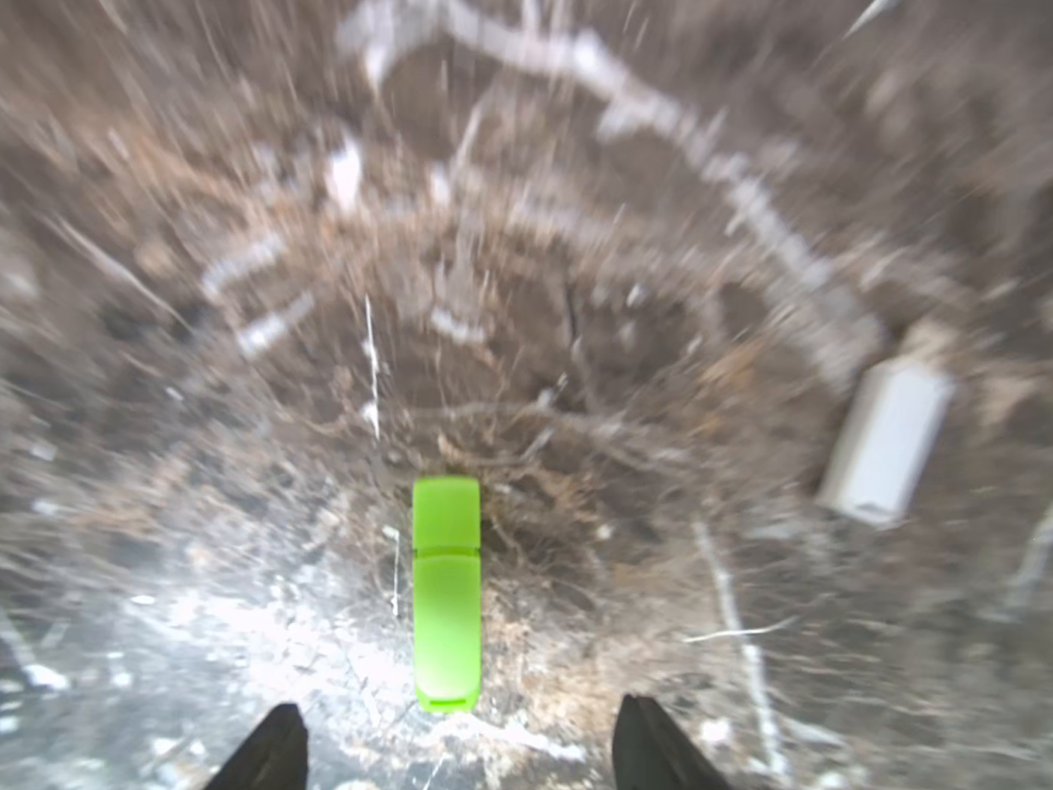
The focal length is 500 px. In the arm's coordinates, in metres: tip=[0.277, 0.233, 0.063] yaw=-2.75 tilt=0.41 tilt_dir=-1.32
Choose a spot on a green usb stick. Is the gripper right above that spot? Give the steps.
Green usb stick: pixel (443, 497)
Where the gripper would land: (456, 632)
Offset right in the image: about -0.003 m
Offset up in the image: about 0.034 m
Image right, in the arm's axes = (cos(yaw), sin(yaw)) = (cos(-2.75), sin(-2.75)) = (-0.924, -0.382)
Image up, in the arm's axes = (-sin(yaw), cos(yaw)) = (0.382, -0.924)
Move = offset right * image right + offset up * image up = -0.003 * (-0.924, -0.382) + 0.034 * (0.382, -0.924) = (0.016, -0.030) m
New position = tip + move = (0.277, 0.233) + (0.016, -0.030) = (0.293, 0.203) m
Length of the move = sqrt(0.016^2 + (-0.030)^2) = 0.034 m
Lined up (within 0.02 m)? 0.034 >= 0.02, so no
